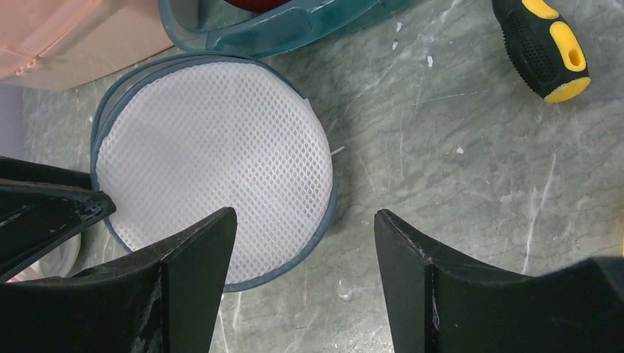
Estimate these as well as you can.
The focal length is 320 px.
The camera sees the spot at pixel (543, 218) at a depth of 184 mm.
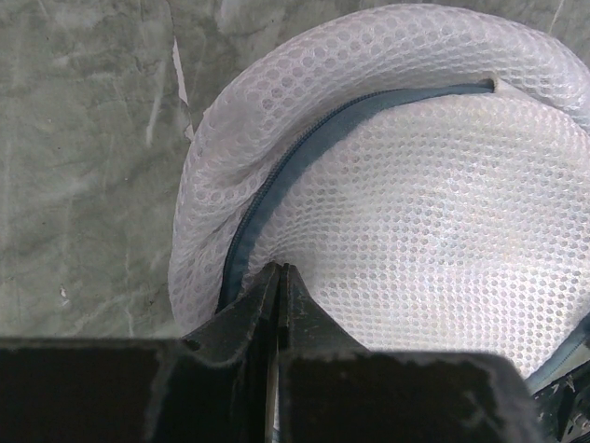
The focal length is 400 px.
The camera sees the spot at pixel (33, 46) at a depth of 100 mm.
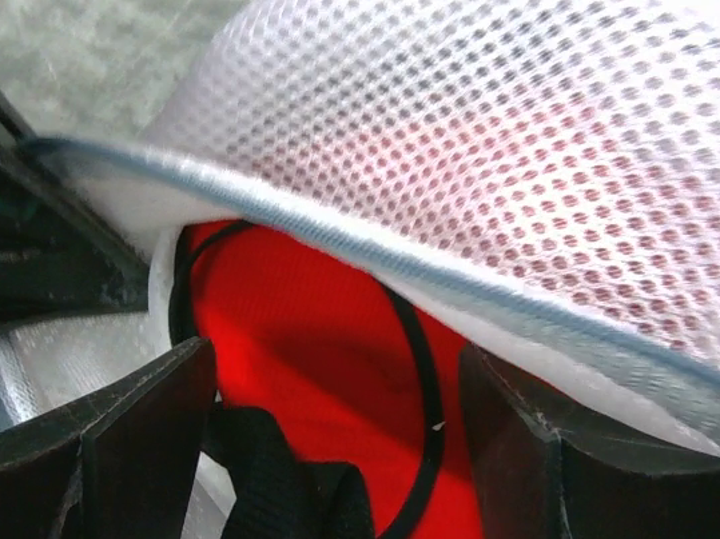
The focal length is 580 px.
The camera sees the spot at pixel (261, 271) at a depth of 165 mm.
